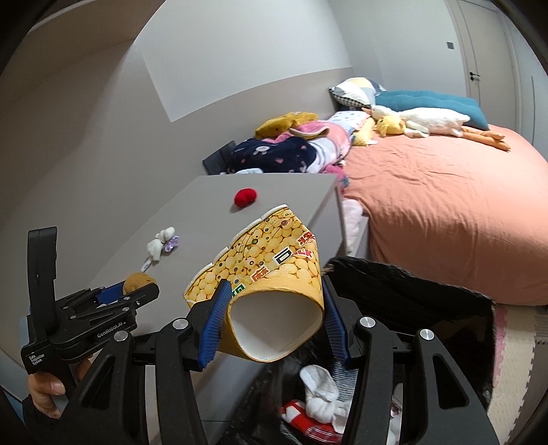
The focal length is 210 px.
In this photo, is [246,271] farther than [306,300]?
Yes

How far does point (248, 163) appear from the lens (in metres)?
0.656

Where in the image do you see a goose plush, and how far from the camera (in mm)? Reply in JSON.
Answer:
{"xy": [428, 121], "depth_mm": 987}

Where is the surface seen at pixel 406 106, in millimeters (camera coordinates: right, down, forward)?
(1044, -978, 1215)

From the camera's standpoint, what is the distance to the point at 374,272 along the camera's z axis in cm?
29.7

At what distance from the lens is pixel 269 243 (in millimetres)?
137

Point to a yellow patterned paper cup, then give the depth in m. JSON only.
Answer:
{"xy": [270, 260], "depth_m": 0.130}

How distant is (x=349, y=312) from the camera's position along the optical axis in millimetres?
82

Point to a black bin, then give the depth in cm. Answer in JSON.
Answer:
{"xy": [428, 301], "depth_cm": 25.4}

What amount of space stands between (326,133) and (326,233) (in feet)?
2.077

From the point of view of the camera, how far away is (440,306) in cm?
24.3

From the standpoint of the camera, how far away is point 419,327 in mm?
313

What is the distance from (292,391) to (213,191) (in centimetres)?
51.9

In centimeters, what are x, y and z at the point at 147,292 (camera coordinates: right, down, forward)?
(-13.3, 6.5, 18.3)

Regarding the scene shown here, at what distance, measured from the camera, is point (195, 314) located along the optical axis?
8.2cm

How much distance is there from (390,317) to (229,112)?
86.2 centimetres

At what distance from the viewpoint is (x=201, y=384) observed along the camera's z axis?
0.598 feet

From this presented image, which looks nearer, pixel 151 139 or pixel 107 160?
pixel 107 160

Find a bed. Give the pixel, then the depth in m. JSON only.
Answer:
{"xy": [445, 212], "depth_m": 0.590}

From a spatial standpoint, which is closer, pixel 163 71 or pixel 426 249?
pixel 163 71

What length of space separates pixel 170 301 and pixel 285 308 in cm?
26.7
